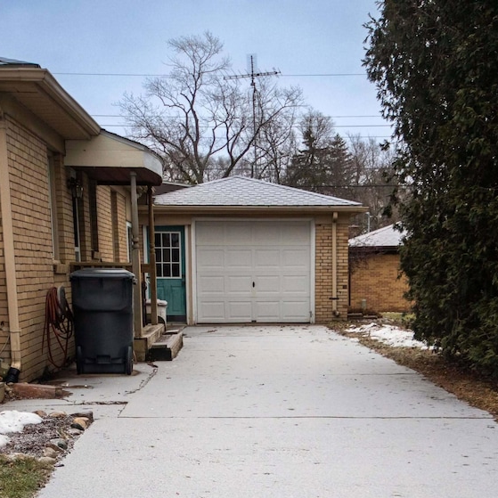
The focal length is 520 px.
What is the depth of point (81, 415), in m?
4.73
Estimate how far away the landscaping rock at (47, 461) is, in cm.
363.1
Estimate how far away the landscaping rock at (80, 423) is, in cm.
450.0
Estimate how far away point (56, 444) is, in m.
3.95
